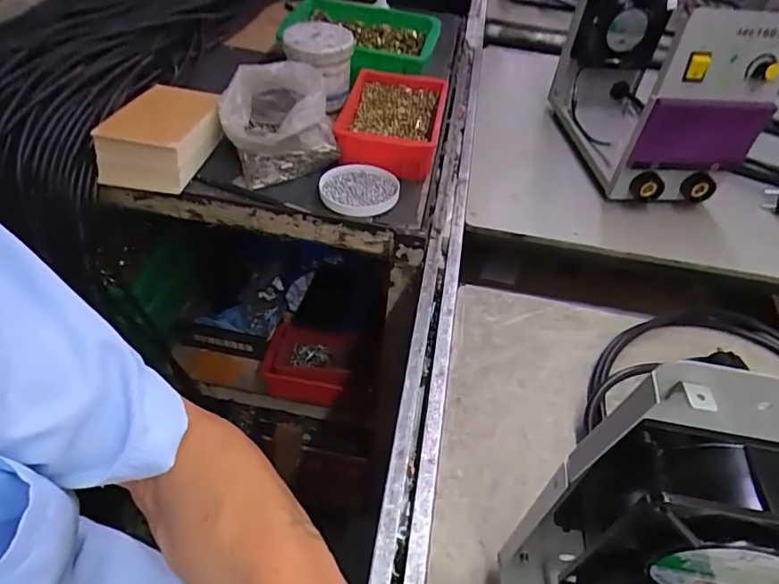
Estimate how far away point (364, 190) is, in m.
0.65
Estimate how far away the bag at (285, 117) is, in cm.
67.0
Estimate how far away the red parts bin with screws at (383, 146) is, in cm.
71.7
